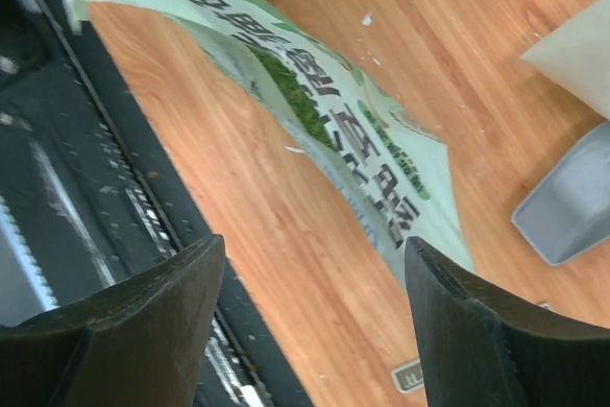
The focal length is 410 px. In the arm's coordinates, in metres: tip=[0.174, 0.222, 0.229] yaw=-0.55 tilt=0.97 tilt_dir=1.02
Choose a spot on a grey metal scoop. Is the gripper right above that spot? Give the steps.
Grey metal scoop: at (608, 183)
Going straight down, the gripper lands at: (323, 241)
Offset right in the image ≈ 0.251 m
Offset up in the image ≈ 0.052 m
Image right, in the arm's axes = (cos(yaw), sin(yaw)) = (cos(-0.55), sin(-0.55)) = (0.853, -0.523)
Image up, in the arm's axes = (-sin(yaw), cos(yaw)) = (0.523, 0.853)
Move = offset right · image right + offset up · image up = 0.251 · (0.853, -0.523) + 0.052 · (0.523, 0.853) = (0.241, -0.087) m
Target = tip + move = (0.174, 0.222) + (0.241, -0.087) = (0.415, 0.135) m
Length of the move = √(0.241² + (-0.087)²) = 0.256 m
Lined up (within 0.02 m)? 0.256 ≥ 0.02, so no
